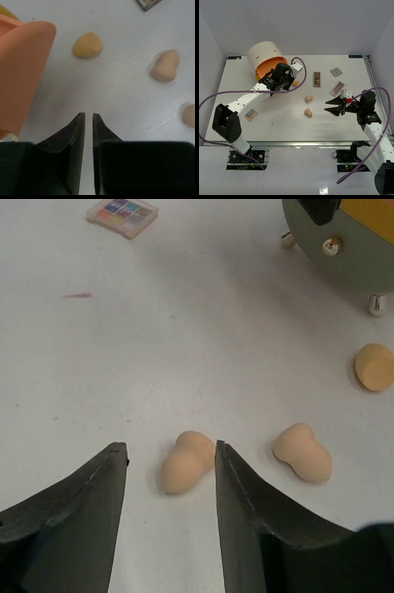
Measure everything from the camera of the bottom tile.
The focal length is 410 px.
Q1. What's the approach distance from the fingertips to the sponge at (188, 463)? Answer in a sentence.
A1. Moving straight along its axis, the tool tip reaches the level of the sponge at (188, 463) after 0.092 m.

